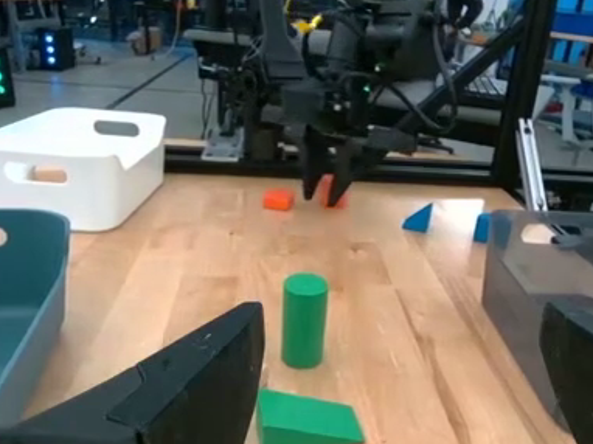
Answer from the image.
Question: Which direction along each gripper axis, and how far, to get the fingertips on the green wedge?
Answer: 3.6 centimetres left / 13.3 centimetres down / 13.2 centimetres forward

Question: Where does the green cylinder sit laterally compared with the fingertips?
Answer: 4.2 centimetres left

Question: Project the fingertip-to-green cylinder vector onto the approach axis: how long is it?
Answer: 19.5 centimetres

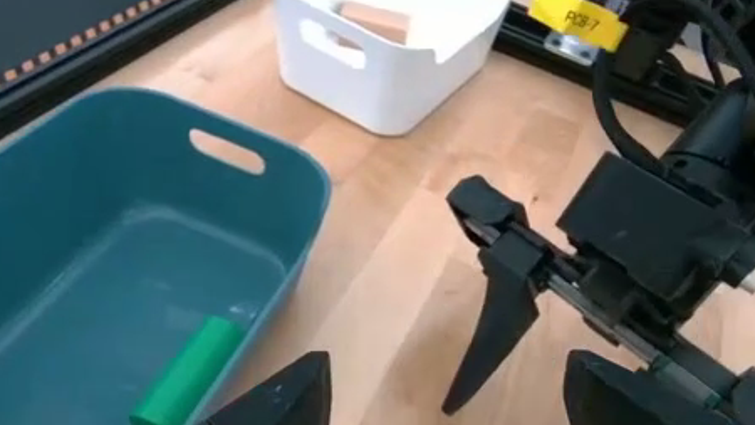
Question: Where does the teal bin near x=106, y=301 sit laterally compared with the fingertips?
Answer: 16.8 centimetres left

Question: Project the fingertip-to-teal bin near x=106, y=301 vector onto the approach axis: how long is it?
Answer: 17.8 centimetres

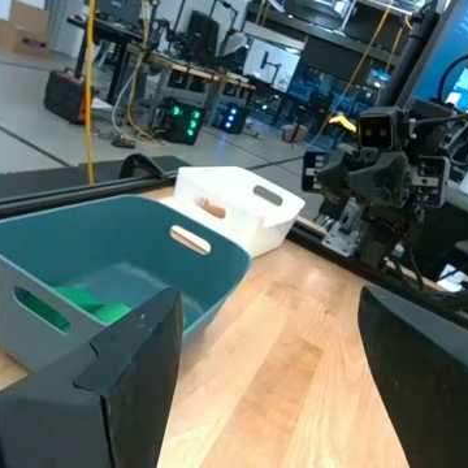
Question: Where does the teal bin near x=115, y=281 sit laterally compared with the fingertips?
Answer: 12.2 centimetres left

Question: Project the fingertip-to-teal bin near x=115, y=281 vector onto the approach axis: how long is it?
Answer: 27.5 centimetres

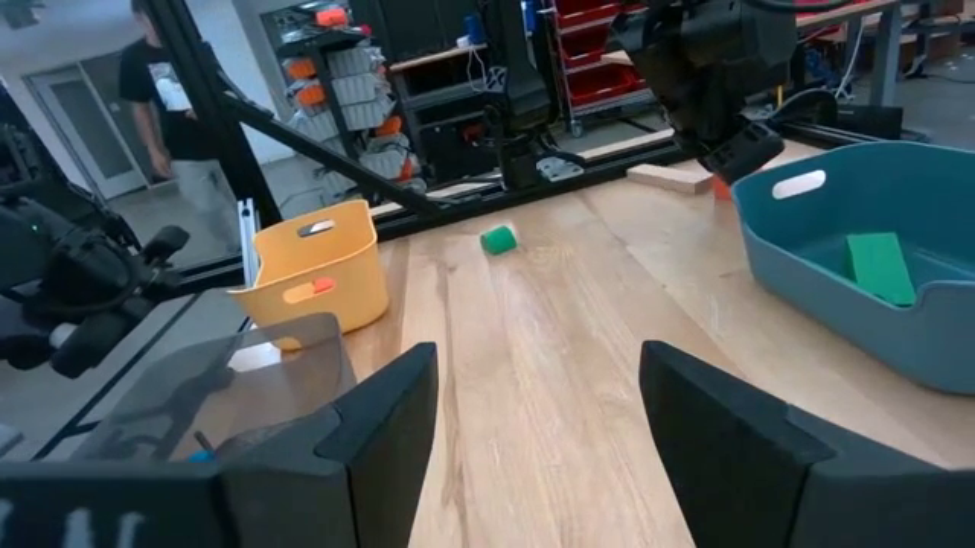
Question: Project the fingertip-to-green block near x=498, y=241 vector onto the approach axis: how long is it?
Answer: 43.8 centimetres

